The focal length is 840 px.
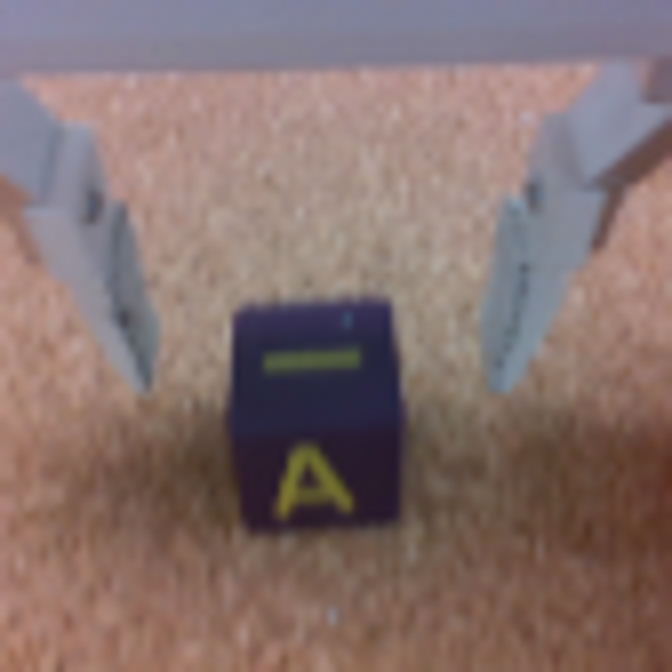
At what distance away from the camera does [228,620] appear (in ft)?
0.553

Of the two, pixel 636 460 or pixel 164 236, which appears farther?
pixel 164 236

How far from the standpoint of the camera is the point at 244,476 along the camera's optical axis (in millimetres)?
165

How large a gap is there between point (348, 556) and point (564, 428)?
6.1cm

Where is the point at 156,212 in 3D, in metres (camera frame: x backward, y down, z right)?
(-0.259, -0.039, -0.058)

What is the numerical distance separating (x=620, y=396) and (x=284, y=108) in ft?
0.524

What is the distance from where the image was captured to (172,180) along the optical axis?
0.270 metres

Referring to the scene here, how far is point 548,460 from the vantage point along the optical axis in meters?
0.194

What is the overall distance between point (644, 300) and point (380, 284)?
0.072 m

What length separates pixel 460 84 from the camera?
308 millimetres

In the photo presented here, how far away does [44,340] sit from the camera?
222mm

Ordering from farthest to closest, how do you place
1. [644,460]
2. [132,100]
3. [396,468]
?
[132,100], [644,460], [396,468]

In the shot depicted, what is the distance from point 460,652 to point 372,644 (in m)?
0.017

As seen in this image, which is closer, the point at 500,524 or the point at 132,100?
the point at 500,524

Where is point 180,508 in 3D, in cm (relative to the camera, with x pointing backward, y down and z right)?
(-18.6, 3.8, -3.6)

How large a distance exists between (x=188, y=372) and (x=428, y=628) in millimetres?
88

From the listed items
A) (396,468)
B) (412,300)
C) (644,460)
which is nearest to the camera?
(396,468)

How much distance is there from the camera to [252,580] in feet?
0.572

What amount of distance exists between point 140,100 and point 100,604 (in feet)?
0.635

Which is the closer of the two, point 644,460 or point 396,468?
point 396,468

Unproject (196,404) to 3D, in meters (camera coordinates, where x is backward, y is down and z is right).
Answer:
(-0.206, 0.016, -0.036)

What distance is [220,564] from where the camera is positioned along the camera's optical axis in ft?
0.580

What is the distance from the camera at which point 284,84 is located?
1.014ft
